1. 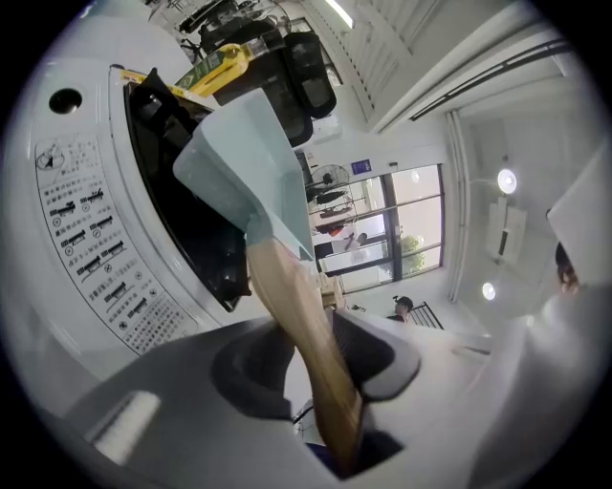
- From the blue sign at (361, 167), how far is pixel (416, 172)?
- 1.61m
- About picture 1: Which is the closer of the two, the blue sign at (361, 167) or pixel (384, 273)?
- The blue sign at (361, 167)
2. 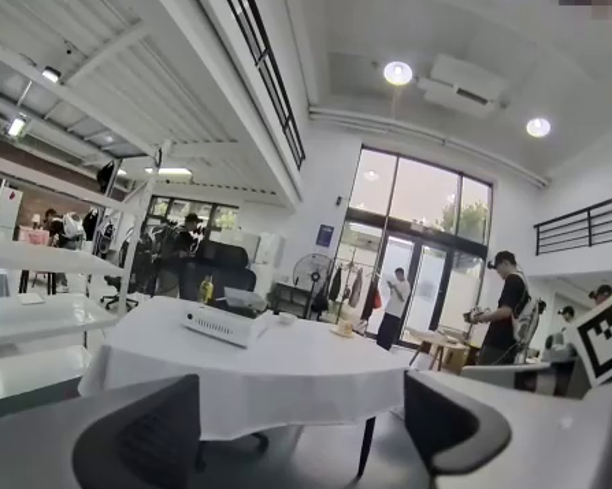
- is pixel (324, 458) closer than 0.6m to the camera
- No
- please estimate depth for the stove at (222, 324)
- 0.59m
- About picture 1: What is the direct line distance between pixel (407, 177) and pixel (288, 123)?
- 3.89m
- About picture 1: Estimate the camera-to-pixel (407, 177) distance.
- 3.08m
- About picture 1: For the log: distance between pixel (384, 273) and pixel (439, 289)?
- 2.44m
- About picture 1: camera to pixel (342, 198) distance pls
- 3.11m
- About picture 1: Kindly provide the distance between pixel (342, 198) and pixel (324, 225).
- 0.84m
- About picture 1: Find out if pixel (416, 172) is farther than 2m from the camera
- Yes
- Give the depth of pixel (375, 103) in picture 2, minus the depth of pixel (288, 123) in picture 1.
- 3.79m
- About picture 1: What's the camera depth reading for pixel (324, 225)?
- 3.63m
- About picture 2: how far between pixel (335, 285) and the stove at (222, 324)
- 3.32m
